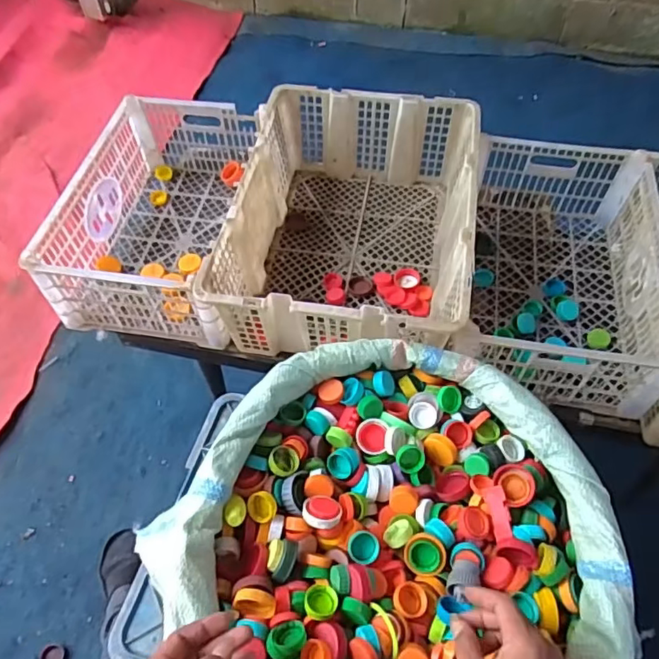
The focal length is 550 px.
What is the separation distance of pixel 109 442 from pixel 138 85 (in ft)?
4.473

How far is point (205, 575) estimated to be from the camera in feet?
1.689

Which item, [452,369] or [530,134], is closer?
[452,369]

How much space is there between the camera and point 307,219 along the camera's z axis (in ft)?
3.286

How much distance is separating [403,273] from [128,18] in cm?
197.1

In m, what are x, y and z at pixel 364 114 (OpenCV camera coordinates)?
(0.061, -0.376, 0.960)

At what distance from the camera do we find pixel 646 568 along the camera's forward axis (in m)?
1.185

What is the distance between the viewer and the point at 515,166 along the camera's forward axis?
0.955m

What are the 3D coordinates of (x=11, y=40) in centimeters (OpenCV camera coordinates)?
(-120.8, -109.8, 208.2)

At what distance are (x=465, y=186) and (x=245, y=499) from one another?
554mm

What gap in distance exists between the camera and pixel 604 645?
47.1cm

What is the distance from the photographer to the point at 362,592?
51.9 centimetres

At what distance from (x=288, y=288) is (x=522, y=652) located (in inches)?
24.79

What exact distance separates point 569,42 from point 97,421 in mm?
2207

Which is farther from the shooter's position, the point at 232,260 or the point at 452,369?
the point at 232,260

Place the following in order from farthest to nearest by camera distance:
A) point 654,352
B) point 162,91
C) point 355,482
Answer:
point 162,91
point 654,352
point 355,482

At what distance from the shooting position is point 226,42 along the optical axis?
2.202 meters

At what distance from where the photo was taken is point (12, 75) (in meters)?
1.976

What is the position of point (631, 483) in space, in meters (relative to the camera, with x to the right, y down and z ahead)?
(0.662, 0.337, 1.201)

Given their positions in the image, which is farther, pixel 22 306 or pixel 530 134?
pixel 530 134

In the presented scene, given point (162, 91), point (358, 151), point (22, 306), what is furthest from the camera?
point (162, 91)

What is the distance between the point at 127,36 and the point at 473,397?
2.186m

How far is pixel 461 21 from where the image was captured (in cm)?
216.7
